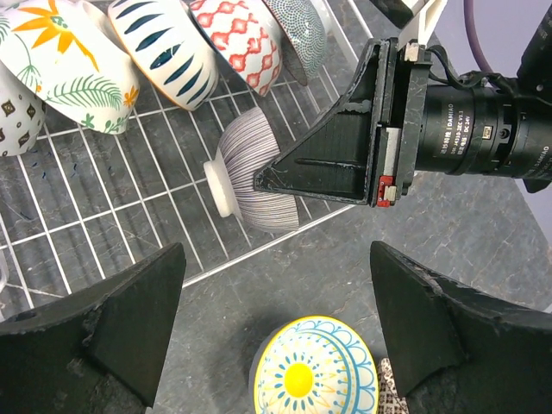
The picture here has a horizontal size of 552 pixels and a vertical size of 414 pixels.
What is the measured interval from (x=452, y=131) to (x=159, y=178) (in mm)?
289

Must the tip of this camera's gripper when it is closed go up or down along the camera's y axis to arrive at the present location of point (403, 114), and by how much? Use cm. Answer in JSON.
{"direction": "up", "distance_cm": 7.2}

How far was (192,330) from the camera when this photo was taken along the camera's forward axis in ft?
1.10

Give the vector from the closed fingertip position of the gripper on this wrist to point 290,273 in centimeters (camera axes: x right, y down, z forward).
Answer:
(1.3, 5.9, 24.3)

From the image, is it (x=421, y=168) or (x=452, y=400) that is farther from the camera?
(x=421, y=168)

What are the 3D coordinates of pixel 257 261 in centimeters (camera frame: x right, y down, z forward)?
(-2.7, 6.3, 38.2)

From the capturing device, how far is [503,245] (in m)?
0.55

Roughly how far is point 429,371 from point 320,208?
0.35 meters

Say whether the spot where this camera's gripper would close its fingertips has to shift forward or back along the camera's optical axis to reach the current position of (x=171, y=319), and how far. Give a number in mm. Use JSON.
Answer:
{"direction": "back", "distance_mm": 19}

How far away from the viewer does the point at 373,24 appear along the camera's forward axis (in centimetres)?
58.9

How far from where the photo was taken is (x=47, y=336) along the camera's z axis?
0.06 m

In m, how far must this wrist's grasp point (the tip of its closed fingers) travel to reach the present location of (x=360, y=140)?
0.11

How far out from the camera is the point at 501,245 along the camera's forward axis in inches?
21.62

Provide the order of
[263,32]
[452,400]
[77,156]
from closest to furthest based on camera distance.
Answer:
[452,400] → [263,32] → [77,156]

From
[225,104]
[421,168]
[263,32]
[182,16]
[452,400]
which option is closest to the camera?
[452,400]

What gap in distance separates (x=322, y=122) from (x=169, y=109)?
0.793ft

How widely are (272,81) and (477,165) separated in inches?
8.69

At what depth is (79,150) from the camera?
13.52 inches

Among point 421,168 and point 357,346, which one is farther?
point 357,346

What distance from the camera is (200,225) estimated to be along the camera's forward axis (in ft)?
1.21

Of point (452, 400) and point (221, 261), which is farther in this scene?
point (221, 261)

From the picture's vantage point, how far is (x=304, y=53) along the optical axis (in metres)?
0.34

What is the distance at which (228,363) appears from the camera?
1.111ft

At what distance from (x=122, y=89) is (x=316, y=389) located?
1.080 ft

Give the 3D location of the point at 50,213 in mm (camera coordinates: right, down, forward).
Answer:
(-220, 7, 318)

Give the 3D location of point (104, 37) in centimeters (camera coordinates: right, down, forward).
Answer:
(-13.3, -12.7, 25.1)

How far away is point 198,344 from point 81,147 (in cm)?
23.4
